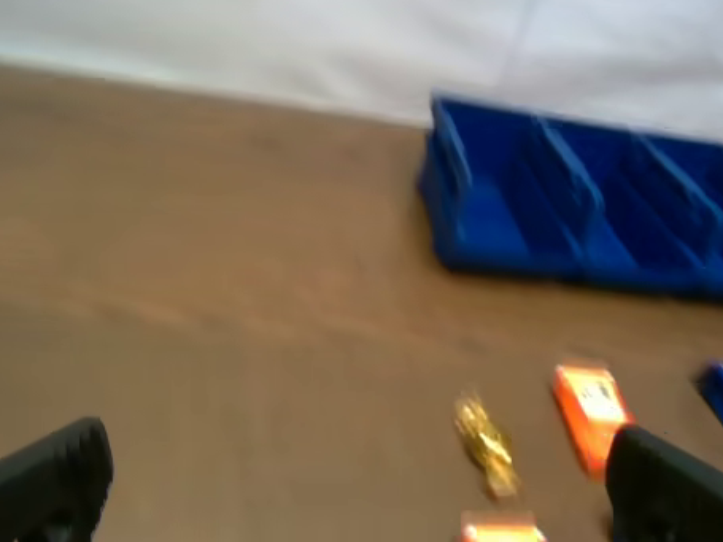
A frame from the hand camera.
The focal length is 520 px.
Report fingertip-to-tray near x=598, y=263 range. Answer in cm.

33.8 centimetres

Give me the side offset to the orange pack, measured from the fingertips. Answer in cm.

Right by 12.8 centimetres

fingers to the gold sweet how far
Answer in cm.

19.9 centimetres

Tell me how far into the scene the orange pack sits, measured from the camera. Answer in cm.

29.7 centimetres

